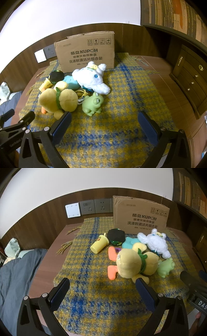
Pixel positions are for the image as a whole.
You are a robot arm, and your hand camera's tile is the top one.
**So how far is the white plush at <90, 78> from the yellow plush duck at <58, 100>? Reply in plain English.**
Roughly 10.1 cm in a straight line.

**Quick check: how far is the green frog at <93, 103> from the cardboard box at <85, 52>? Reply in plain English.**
The distance is about 19.3 cm.

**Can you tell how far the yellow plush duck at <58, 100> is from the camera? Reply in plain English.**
Roughly 17.4 cm.

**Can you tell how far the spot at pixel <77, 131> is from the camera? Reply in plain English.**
16.0 cm.

